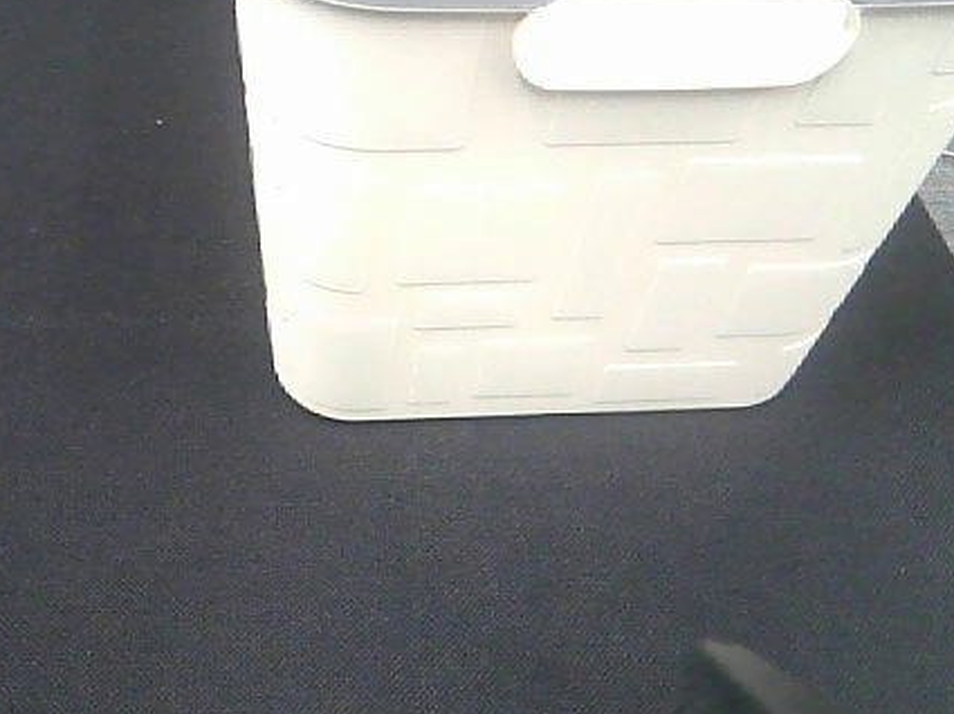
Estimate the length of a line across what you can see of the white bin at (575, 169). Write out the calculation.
Physical span ≈ 19.3 cm
Edge pixels: (254, 176), (923, 176)
Apparent span = 923 − 254 = 669 px
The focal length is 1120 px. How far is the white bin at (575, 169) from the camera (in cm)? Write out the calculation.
Depth = focal length × physical span ÷ apparent span = 1120 × 19.3 ÷ 669 = 32.3 cm
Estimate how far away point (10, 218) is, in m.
0.470
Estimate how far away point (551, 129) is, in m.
0.301
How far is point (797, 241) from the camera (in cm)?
34.6
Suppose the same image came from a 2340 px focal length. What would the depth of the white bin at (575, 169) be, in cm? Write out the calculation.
Depth = focal length × physical span ÷ apparent span = 2340 × 19.3 ÷ 669 = 67.5 cm
